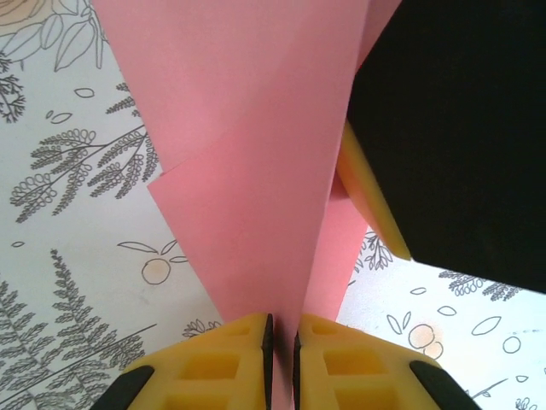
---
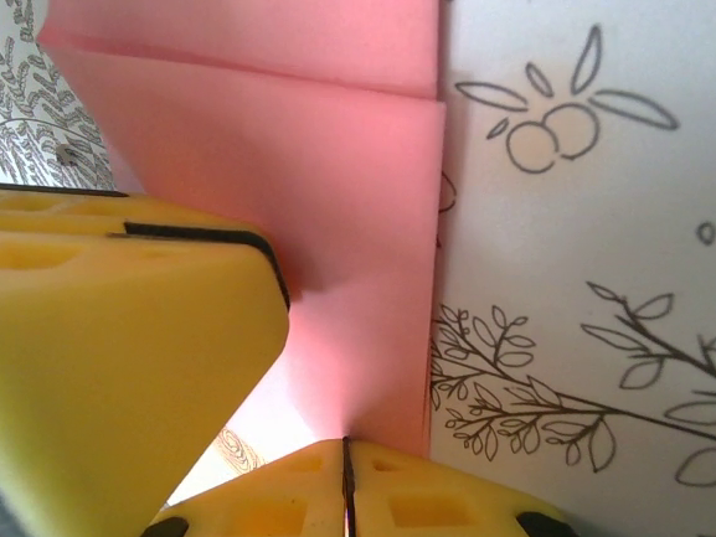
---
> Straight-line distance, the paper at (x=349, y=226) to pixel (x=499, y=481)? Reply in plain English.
A straight line from the paper at (x=349, y=226) to pixel (x=499, y=481) would be 0.04 m long.
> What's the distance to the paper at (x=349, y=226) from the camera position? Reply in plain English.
Measured from the camera, the paper at (x=349, y=226) is 0.07 m away.
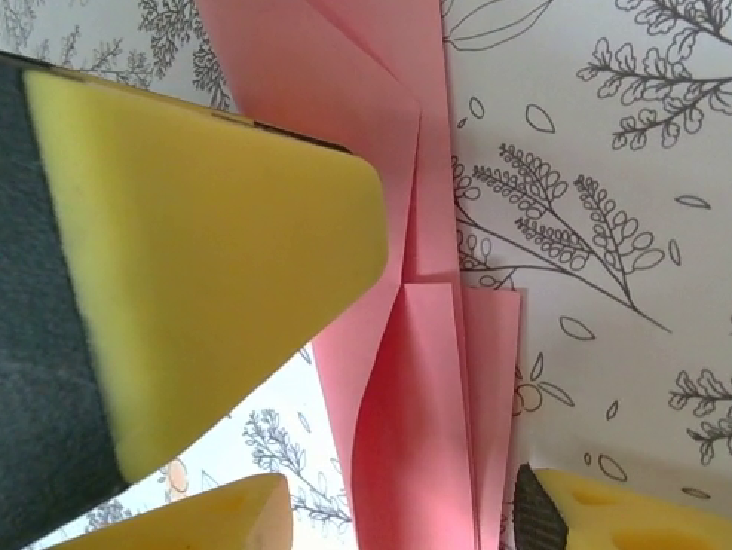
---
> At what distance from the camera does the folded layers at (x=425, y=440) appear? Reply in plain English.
Measured from the camera, the folded layers at (x=425, y=440) is 0.11 m away.
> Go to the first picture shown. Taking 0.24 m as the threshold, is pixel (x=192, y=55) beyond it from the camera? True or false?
false
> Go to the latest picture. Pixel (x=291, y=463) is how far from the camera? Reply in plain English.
Looking through the camera, pixel (x=291, y=463) is about 0.15 m away.
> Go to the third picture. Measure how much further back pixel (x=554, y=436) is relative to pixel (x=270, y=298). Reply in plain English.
Measured from the camera, pixel (x=554, y=436) sits behind pixel (x=270, y=298) by 0.04 m.
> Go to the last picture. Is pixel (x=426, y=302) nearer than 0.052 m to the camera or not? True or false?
false
